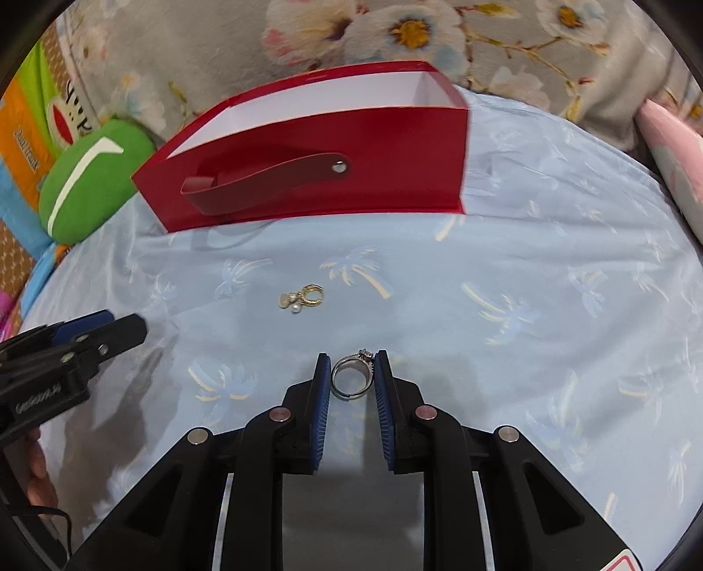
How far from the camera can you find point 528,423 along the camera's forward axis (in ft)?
0.329

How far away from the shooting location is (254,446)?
62 mm

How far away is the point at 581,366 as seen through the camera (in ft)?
0.362

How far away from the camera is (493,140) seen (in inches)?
11.42

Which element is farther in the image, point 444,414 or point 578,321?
point 578,321

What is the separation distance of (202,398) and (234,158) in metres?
0.190

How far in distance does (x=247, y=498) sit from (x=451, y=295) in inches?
5.76

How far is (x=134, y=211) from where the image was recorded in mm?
347

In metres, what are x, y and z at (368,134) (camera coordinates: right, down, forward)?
(0.011, -0.115, 0.171)

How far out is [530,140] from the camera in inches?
10.73

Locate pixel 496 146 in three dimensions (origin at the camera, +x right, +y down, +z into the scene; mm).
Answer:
(189, -196, 284)

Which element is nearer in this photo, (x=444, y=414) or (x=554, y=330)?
(x=444, y=414)

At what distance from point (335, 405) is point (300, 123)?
0.612 feet

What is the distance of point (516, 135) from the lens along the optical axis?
0.279 metres

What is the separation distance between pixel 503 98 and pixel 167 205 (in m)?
0.570

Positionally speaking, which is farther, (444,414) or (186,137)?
(186,137)

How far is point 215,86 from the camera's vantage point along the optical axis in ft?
1.239

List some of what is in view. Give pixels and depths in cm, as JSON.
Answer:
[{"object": "small stone", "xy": [365, 355], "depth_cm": 13.6}, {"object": "pearl", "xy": [303, 299], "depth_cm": 17.0}, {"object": "red box", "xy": [307, 175], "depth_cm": 19.9}]
